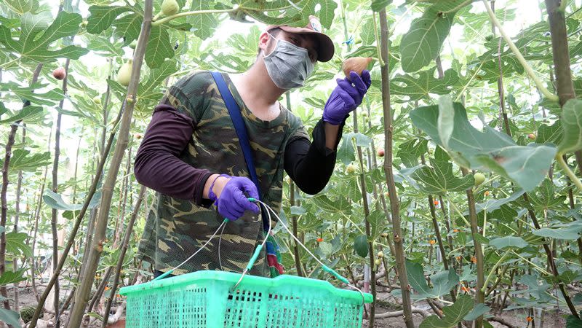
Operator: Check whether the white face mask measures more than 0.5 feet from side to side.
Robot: yep
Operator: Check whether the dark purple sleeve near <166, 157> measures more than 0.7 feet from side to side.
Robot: nope
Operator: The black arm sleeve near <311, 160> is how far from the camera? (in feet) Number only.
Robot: 7.7
